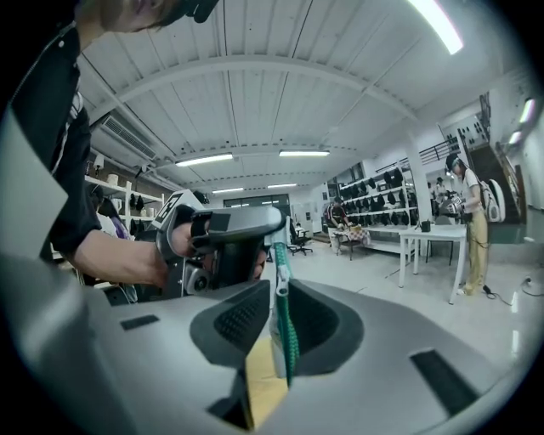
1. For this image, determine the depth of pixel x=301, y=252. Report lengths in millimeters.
The depth is 4035 millimeters.
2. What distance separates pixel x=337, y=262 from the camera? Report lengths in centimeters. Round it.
Close to 273 centimeters.
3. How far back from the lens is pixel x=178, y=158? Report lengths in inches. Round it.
Somewhere near 98 inches.
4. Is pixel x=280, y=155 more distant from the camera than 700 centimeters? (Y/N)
N
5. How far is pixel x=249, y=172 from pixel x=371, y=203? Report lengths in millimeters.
Around 3818 millimeters, point to point.
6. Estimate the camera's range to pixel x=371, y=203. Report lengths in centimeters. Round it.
Pixel x=371, y=203 sits about 266 centimeters away.
